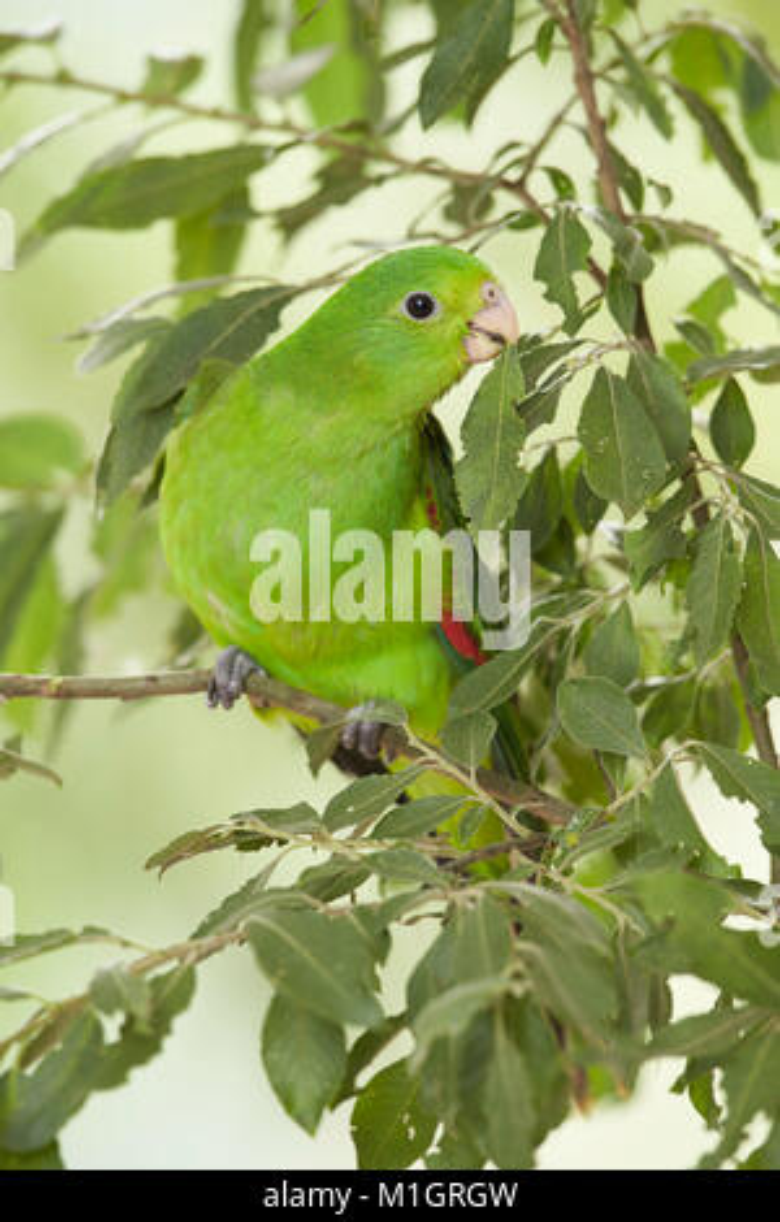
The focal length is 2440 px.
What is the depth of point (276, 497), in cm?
70.6
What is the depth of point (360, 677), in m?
0.740
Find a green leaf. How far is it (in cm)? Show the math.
Position in the image: (146, 191)
Edges: (24, 235), (266, 157)
Size in pixels = √((266 − 24)² + (235 − 157)²) = 254 px
Physical size ≈ 7.2 cm
Depth = focal length × physical size ÷ size in pixels = 2440 × 7.2 ÷ 254 = 69.2 cm
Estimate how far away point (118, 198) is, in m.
0.689
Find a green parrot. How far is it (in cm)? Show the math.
Position in the image: (334, 466)
Edges: (230, 705), (401, 253)
Size in pixels = √((401 − 230)² + (705 − 253)²) = 483 px
Physical size ≈ 14.1 cm
Depth = focal length × physical size ÷ size in pixels = 2440 × 14.1 ÷ 483 = 71.2 cm
